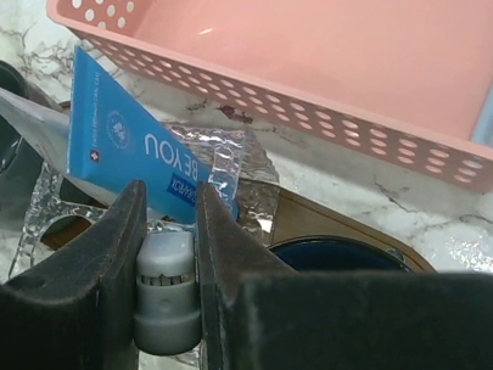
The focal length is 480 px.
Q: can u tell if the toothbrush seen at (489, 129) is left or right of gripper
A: right
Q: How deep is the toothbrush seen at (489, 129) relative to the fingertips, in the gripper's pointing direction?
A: around 0.091 m
